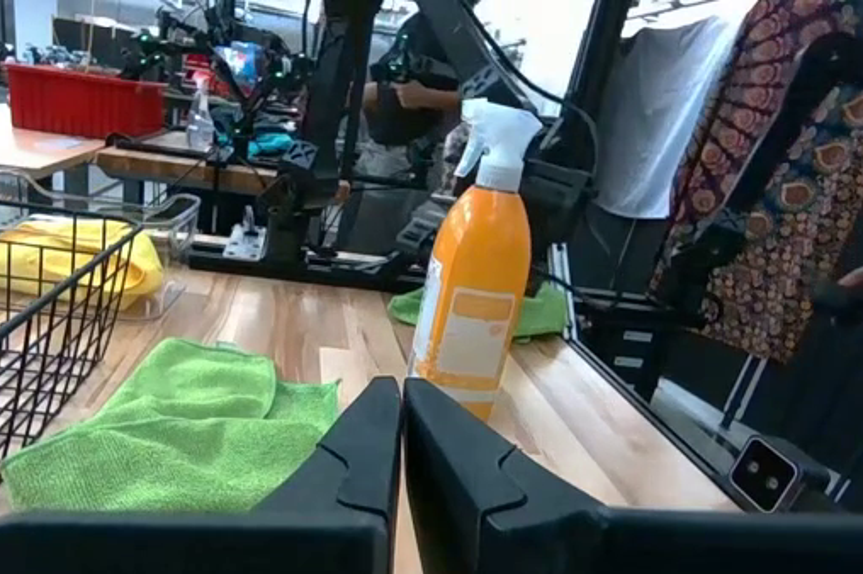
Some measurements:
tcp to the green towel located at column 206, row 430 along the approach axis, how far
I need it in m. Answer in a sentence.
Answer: The remaining forward travel before the fingers are even with the green towel located at column 206, row 430 is 0.222m.
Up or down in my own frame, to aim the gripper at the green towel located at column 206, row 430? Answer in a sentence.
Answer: In the tool frame, the vertical direction toward the green towel located at column 206, row 430 is down.
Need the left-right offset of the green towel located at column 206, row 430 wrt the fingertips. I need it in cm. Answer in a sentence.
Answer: To be in line with the green towel located at column 206, row 430, the fingertips should slide 11.1cm left.
